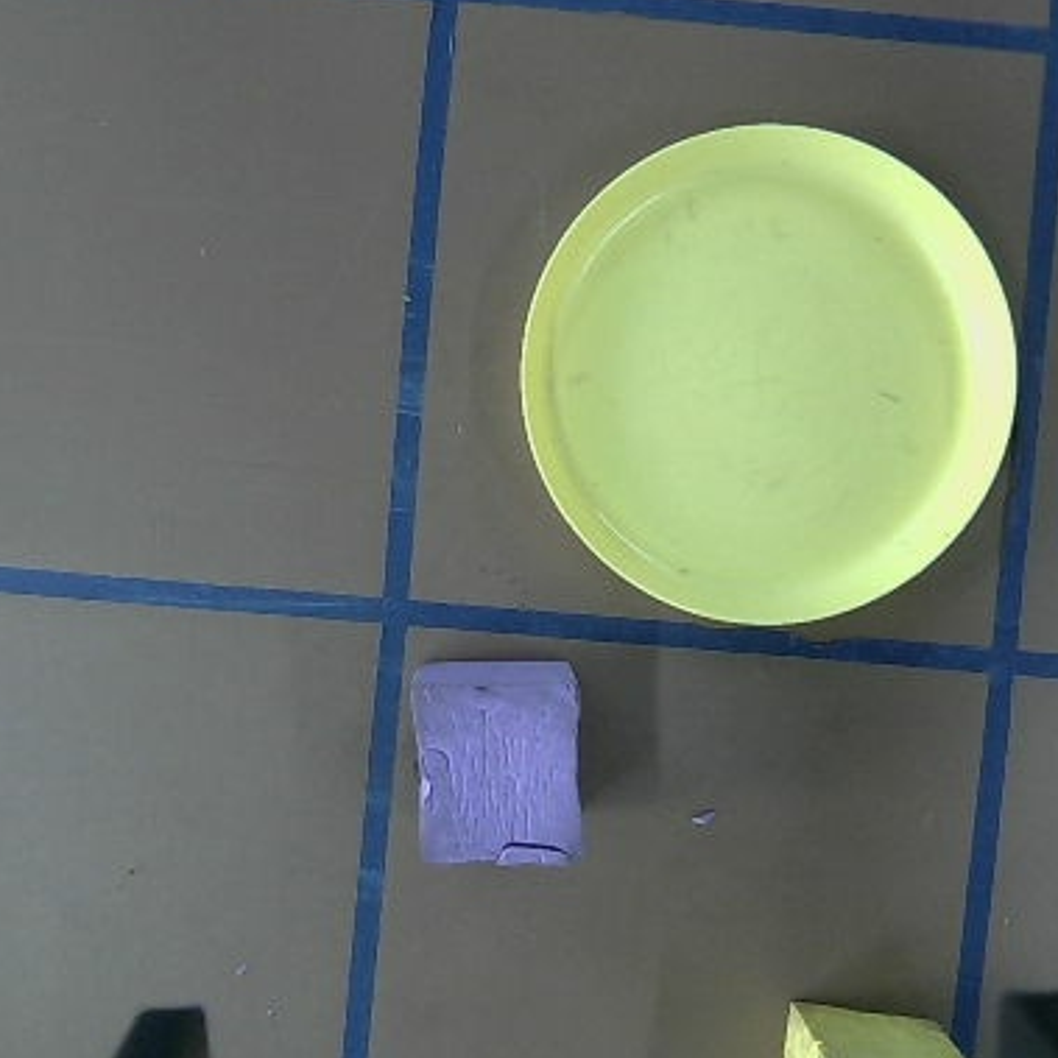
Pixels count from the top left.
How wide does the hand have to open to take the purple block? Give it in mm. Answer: 59
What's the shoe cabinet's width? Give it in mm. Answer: Not in frame
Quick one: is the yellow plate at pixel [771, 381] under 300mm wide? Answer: Yes
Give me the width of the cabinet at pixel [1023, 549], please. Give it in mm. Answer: No cabinet in this image
